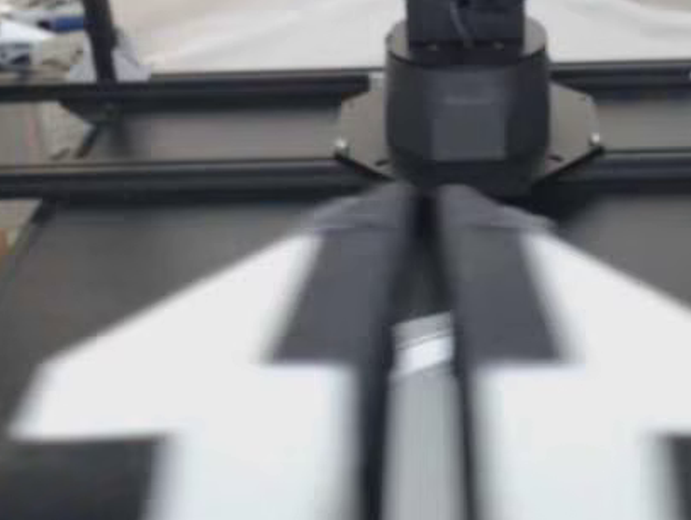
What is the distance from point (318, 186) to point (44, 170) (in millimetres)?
213

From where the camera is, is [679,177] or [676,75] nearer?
[679,177]

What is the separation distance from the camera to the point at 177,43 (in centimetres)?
114.9

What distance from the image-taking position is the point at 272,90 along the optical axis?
0.985 meters

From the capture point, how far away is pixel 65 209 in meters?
0.817

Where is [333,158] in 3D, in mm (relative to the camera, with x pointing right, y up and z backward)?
(-9, 80, -851)

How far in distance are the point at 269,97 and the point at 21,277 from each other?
329 mm

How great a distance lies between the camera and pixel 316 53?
1.093 metres

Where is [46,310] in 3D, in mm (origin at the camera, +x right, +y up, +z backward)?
(-188, -31, -698)

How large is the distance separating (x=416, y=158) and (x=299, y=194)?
0.096 meters

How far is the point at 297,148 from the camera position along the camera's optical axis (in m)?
0.885

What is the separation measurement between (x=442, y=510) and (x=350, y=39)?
0.695 m

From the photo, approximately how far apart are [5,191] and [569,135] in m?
0.445

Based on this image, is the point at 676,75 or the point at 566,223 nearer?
the point at 566,223

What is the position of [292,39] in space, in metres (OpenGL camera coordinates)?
(-0.055, 0.229, -1.123)

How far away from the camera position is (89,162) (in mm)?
849

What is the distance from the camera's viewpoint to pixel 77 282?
28.50 inches

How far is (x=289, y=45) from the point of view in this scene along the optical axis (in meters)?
1.117

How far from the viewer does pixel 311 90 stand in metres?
0.983

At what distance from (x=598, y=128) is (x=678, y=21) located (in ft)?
0.969
